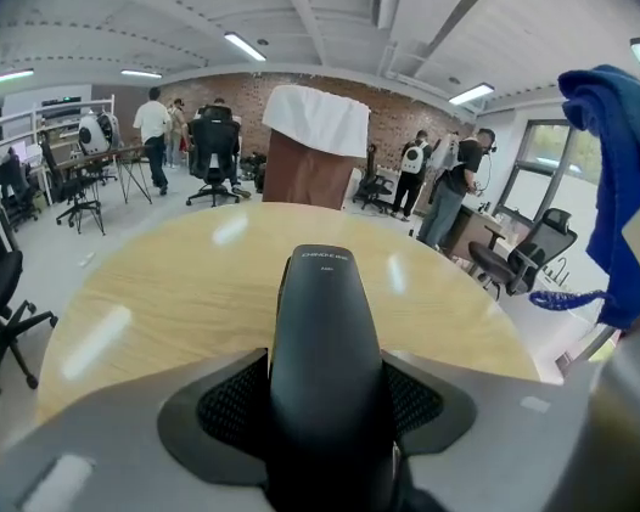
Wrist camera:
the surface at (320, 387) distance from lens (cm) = 8
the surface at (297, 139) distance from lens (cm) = 66
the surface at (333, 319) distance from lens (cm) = 11
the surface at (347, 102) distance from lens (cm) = 61
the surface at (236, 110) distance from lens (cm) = 335
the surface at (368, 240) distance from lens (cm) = 35
